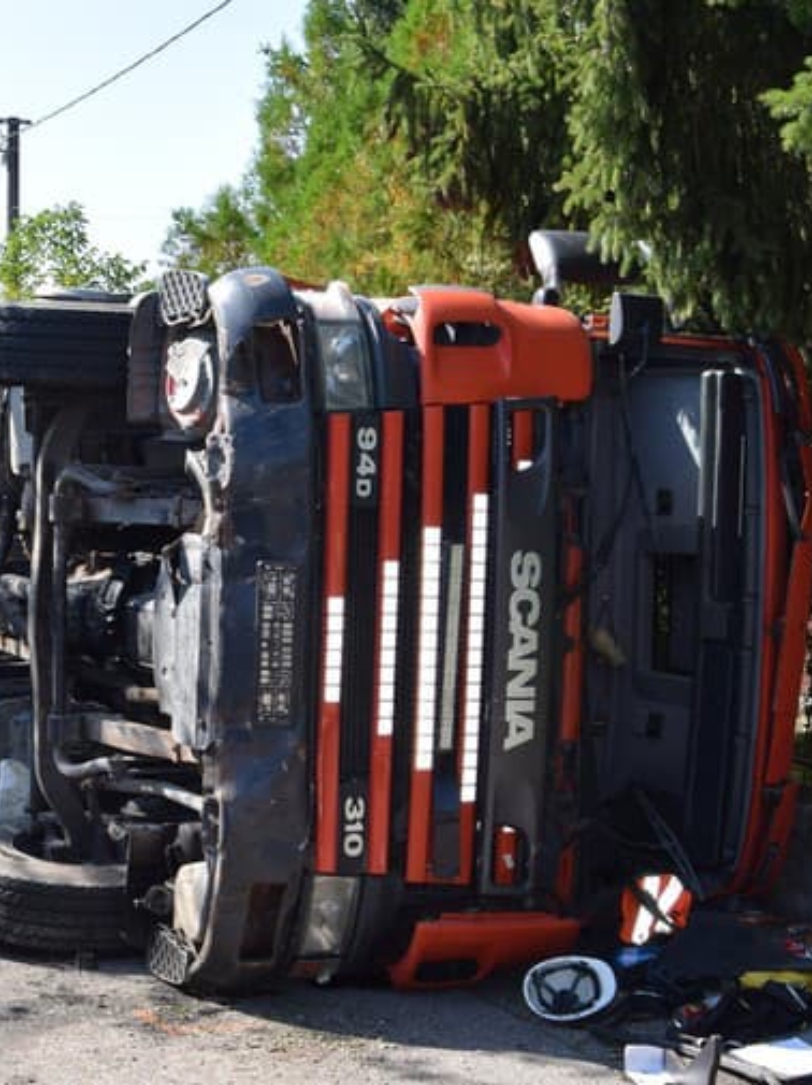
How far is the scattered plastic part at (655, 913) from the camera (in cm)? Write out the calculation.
Opposite edges: (619, 909), (692, 909)
Real span ≈ 25.8 cm
Span in the image = 692 - 619 = 73 px
Focal length ≈ 1750 px
Distance from the camera = focal length * real span / span in the image = 1750 * 25.8 / 73 = 618.5 cm
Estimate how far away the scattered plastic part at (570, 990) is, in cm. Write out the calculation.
Opposite edges: (520, 990), (619, 990)
Real span ≈ 34.4 cm
Span in the image = 619 - 520 = 99 px
Distance from the camera = focal length * real span / span in the image = 1750 * 34.4 / 99 = 608.1 cm
